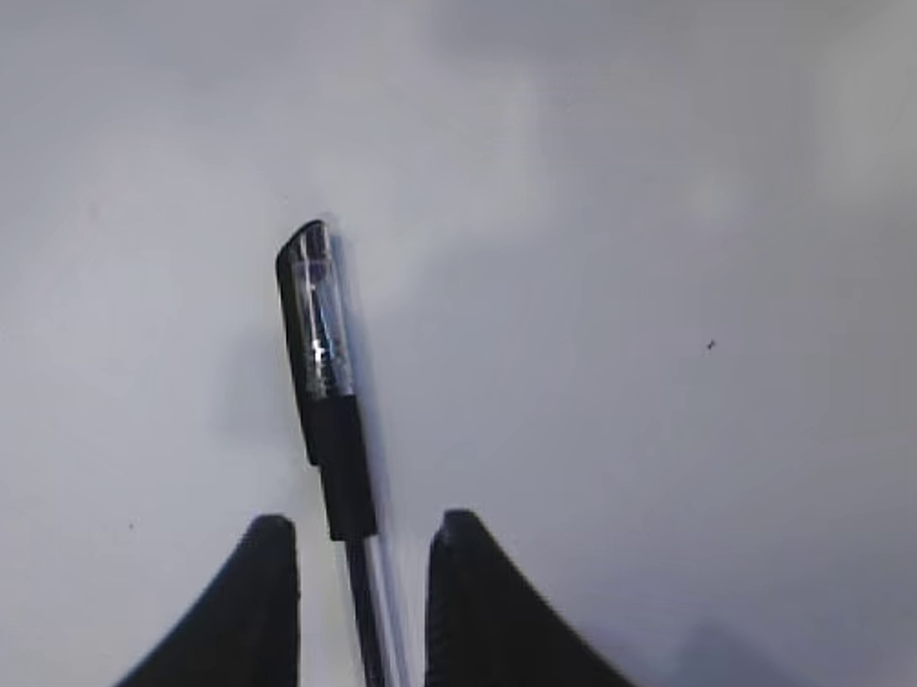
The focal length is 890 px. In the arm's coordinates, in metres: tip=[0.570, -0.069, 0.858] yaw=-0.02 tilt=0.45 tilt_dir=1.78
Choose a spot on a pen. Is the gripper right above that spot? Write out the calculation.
Pen: at (334, 441)
Going straight down, the gripper lands at: (385, 472)
Offset right in the picture ≈ -0.010 m
Offset up in the picture ≈ 0.007 m
Picture right, in the arm's axes = (cos(yaw), sin(yaw)) = (cos(-0.02), sin(-0.02)) = (1.000, -0.020)
Picture up, in the arm's axes = (-sin(yaw), cos(yaw)) = (0.020, 1.000)
Move = offset right × picture right + offset up × picture up = -0.010 × (1.000, -0.020) + 0.007 × (0.020, 1.000) = (-0.010, 0.007) m
Target = tip + move = (0.570, -0.069) + (-0.010, 0.007) = (0.560, -0.062) m
Distance to move = √((-0.010)² + 0.007²) = 0.012 m
Lined up (within 0.02 m)? 0.012 < 0.02, so yes
